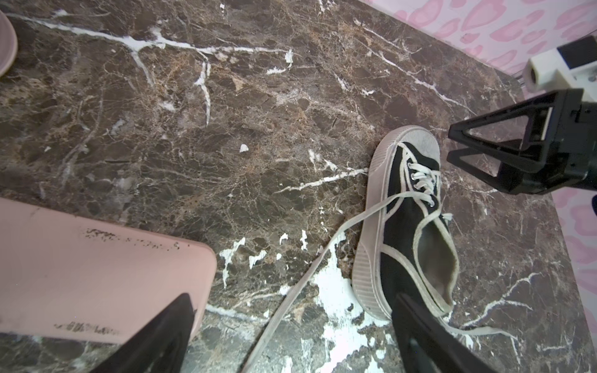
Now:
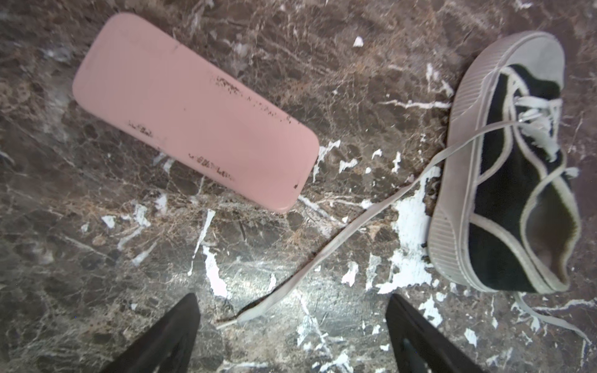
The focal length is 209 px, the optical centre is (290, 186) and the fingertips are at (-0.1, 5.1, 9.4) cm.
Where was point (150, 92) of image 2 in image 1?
out of view
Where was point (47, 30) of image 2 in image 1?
out of view
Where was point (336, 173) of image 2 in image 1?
[248, 270]
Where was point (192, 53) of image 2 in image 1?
[54, 213]
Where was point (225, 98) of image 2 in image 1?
[100, 247]
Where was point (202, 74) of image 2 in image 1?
[68, 231]
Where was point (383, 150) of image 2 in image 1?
[288, 233]
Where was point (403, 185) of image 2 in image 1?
[315, 258]
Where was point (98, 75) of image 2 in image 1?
out of view
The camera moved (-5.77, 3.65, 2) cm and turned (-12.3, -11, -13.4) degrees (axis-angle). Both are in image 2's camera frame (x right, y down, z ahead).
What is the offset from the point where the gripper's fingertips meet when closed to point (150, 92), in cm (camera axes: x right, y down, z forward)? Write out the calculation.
Match in image 1: out of view, so can't triangulate
Depth ≈ 13.8 cm
Right of the camera ≈ -9.2 cm
Down from the camera ≈ -5.8 cm
Offset = (right, down, depth) − fingertips = (-9.2, -5.8, 13.8) − (-0.1, 5.1, 9.4) = (-9.1, -10.9, 4.4) cm
If I closed now, would that point be between the fingertips? no
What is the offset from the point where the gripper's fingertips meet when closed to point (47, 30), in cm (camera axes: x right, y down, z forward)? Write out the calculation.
Match in image 1: out of view, so can't triangulate
Depth ≈ 15.0 cm
Right of the camera ≈ -17.5 cm
Down from the camera ≈ -10.5 cm
Offset = (right, down, depth) − fingertips = (-17.5, -10.5, 15.0) − (-0.1, 5.1, 9.4) = (-17.4, -15.6, 5.6) cm
If I closed now, would that point be between the fingertips? no
